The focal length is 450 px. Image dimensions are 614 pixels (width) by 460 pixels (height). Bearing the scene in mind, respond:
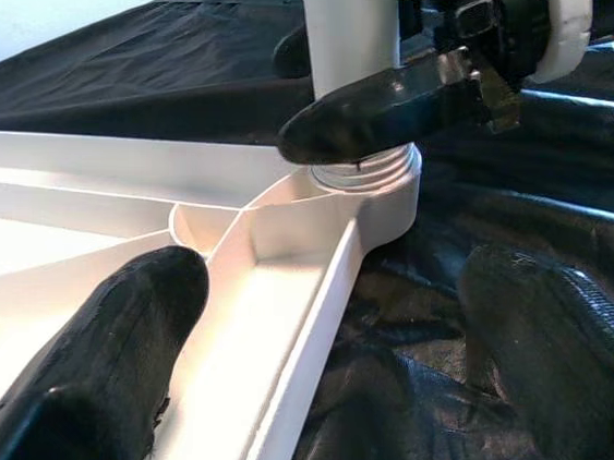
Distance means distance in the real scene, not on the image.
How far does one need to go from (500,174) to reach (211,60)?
30.1cm

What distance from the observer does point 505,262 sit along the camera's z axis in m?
0.086

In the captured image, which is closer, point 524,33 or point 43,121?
point 524,33

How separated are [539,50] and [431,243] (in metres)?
0.085

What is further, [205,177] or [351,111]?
[205,177]

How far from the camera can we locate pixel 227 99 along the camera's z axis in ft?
1.107

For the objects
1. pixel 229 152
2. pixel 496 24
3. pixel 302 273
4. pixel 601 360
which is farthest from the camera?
pixel 229 152

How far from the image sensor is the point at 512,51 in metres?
0.159

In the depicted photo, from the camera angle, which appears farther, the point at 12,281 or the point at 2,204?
the point at 2,204

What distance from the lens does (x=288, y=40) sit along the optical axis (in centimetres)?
22.3

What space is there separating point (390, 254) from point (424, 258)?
15 mm

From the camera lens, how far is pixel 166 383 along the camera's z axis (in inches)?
3.37

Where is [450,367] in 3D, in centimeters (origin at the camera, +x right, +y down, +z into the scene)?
(4.9, 4.7, 15.3)

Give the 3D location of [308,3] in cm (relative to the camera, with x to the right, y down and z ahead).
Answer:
(0.0, -8.4, 16.4)

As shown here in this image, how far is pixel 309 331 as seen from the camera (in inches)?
5.57

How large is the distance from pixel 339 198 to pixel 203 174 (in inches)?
4.12

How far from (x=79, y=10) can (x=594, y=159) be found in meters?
0.706

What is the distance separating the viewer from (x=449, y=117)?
0.523ft

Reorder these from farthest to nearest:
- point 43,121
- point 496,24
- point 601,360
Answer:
point 43,121
point 496,24
point 601,360

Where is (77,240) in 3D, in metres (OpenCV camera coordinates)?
(-0.128, 0.006, 0.245)

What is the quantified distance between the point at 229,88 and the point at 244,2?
0.874 ft

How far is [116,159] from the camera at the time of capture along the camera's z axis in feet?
0.918

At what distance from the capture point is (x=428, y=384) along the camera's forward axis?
0.149 m
